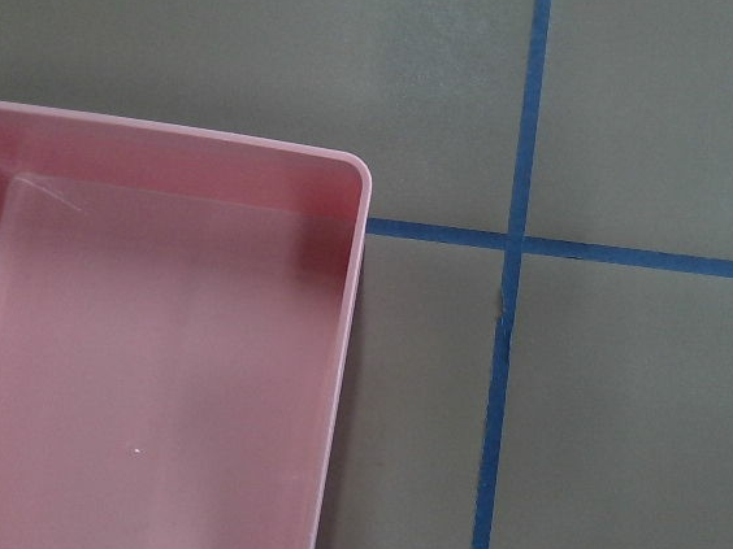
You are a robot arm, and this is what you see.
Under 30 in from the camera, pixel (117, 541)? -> yes
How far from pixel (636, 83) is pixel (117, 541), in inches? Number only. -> 16.3
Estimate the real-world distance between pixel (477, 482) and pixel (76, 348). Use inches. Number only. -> 9.9
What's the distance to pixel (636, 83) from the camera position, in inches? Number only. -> 14.4
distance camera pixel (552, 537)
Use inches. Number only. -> 13.4
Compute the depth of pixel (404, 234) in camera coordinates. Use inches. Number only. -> 14.4
